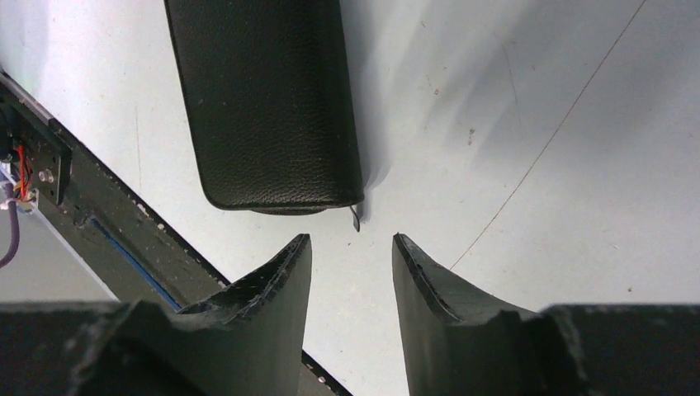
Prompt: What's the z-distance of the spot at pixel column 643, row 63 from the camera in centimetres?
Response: The camera is 12.9 centimetres from the spot at pixel column 643, row 63.

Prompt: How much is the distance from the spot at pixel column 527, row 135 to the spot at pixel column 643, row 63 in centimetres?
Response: Just about 4.5 centimetres.

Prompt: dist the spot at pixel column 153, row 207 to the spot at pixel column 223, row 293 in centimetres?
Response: Around 25.2 centimetres.

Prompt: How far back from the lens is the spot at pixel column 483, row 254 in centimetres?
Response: Looks like 17.4 centimetres.

